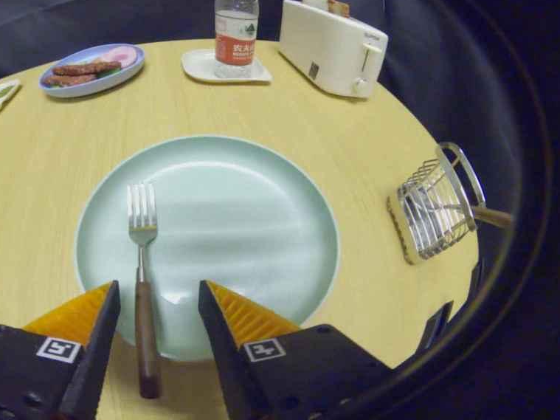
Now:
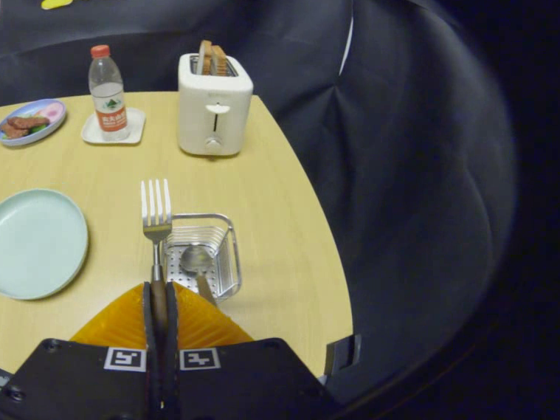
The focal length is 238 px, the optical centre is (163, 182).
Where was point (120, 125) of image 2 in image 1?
[249, 59]
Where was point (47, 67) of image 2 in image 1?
[87, 19]
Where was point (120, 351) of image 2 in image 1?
on the gripper
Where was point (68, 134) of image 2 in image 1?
[161, 77]
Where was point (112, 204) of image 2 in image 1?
[302, 153]
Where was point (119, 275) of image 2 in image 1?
[362, 245]
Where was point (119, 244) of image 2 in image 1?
[343, 204]
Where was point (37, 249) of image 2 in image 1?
[232, 244]
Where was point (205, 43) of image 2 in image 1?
out of view
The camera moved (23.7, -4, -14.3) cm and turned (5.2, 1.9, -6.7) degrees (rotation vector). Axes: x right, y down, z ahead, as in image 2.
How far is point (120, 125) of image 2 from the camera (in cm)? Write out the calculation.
Match in image 1: (249, 59)
Lens distortion: too large to triangulate
Estimated depth ≈ 47.3 cm
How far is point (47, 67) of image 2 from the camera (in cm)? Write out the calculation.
Match in image 1: (87, 19)
Lens distortion: too large to triangulate
Estimated depth ≈ 66.9 cm
